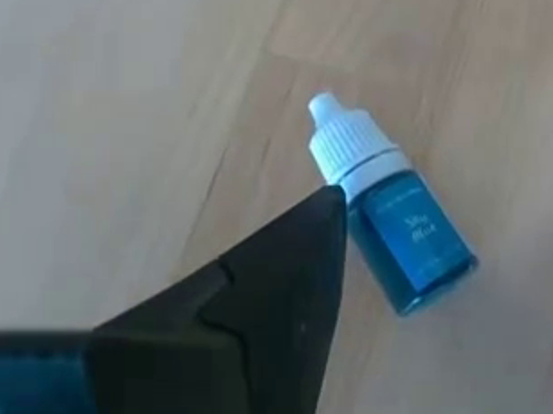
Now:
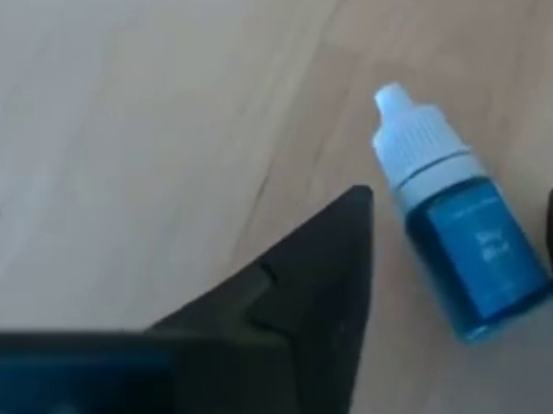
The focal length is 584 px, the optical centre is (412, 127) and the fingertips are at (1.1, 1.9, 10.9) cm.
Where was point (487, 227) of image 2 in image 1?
[414, 212]
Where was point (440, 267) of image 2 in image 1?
[376, 251]
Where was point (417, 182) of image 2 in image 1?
[352, 178]
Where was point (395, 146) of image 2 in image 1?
[330, 147]
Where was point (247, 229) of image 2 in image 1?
[196, 229]
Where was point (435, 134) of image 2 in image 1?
[365, 134]
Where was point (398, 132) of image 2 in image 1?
[332, 135]
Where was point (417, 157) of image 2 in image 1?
[350, 156]
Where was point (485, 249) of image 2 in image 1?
[414, 231]
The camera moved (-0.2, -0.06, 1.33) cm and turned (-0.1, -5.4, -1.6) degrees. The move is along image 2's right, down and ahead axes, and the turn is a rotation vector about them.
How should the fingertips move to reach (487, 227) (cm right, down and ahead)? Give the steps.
Match in image 1: (414, 212)
Lens distortion: small
Corrected for the turn = (414, 212) rotated by (0.1, 5.4, 1.6) degrees = (467, 212)
Shift in x = 467 − 487 = -20 px
Pixels from centre = 467 − 412 = 55 px
Depth = (focal length × move right − pixels from centre × move ahead) ÷ shift = (584 × (-0.2) − 55 × 1.33) ÷ (-20) = (-116.8 − 73.15) ÷ (-20) = -189.95 ÷ (-20) = 9.5 cm
Right of the camera = (x − centre x) × depth ÷ focal length = (487 − 412) × 9.5 ÷ 584 = 1.2 cm
Down from the camera = (y − centre y) × depth ÷ focal length = (227 − 127) × 9.5 ÷ 584 = 1.6 cm
From the fingertips = (right, down, depth) − fingertips = (1.2, 1.6, 9.5) − (1.1, 1.9, 10.9) = (0.1, -0.3, -1.4) cm
Is that point where the fingertips would close? yes
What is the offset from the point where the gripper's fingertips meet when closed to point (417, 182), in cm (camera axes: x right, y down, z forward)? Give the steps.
Match in image 1: (352, 178)
Lens distortion: small
Corrected for the turn = (352, 178) rotated by (0.1, 5.4, 1.6) degrees = (406, 176)
Shift in x = 406 − 417 = -11 px
Pixels from centre = 406 − 412 = -6 px
Depth = (focal length × move right − pixels from centre × move ahead) ÷ shift = (584 × (-0.2) − (-6) × 1.33) ÷ (-11) = (-116.8 − (-7.98)) ÷ (-11) = -108.82 ÷ (-11) = 9.9 cm
Right of the camera = (x − centre x) × depth ÷ focal length = (417 − 412) × 9.9 ÷ 584 = 0.1 cm
Down from the camera = (y − centre y) × depth ÷ focal length = (182 − 127) × 9.9 ÷ 584 = 0.9 cm
From the fingertips = (right, down, depth) − fingertips = (0.1, 0.9, 9.9) − (1.1, 1.9, 10.9) = (-1.0, -1.0, -1.0) cm
Is that point where the fingertips would close? maybe
